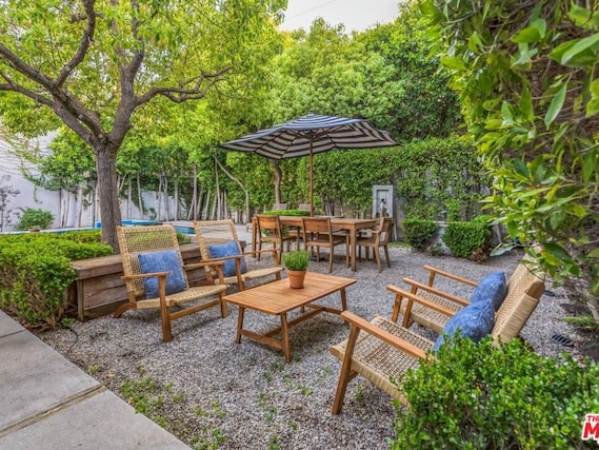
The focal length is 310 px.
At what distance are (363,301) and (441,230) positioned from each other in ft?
11.2

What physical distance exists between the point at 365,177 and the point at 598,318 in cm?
708

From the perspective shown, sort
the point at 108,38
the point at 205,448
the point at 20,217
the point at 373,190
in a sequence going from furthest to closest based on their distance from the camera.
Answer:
the point at 20,217 > the point at 373,190 > the point at 108,38 > the point at 205,448

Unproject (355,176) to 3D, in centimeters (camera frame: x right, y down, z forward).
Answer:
(147, -128, 832)

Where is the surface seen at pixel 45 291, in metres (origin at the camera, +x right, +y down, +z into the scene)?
(-2.25, 0.59, 2.76)

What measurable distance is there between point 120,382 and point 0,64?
482 cm

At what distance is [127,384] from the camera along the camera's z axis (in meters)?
2.04

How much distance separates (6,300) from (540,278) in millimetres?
4480

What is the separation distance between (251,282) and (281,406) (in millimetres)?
2747

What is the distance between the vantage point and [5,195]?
942 cm

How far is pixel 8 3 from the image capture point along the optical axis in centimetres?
280

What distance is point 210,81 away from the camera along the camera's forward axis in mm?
5185

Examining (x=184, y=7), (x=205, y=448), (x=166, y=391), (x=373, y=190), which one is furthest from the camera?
(x=373, y=190)

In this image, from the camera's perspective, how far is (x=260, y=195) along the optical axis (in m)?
11.7

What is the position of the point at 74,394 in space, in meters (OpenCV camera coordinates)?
(-1.38, 1.04, 1.91)

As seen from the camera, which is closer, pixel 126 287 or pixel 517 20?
pixel 517 20

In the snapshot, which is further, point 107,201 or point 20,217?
point 20,217

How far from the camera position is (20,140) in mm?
8114

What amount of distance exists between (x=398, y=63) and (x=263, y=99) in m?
5.18

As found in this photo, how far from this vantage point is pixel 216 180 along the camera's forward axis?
41.5 feet

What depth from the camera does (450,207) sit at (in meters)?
6.79

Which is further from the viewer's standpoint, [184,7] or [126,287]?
[184,7]

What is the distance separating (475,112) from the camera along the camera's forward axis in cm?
110
